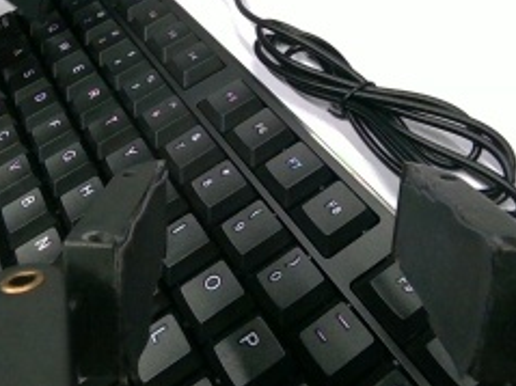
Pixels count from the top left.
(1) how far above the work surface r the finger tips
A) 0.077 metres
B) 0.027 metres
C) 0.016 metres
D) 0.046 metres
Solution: D
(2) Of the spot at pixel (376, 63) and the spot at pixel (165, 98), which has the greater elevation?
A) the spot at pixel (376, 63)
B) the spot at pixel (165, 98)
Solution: B
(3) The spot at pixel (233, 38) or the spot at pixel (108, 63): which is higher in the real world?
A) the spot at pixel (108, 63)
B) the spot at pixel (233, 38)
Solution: A
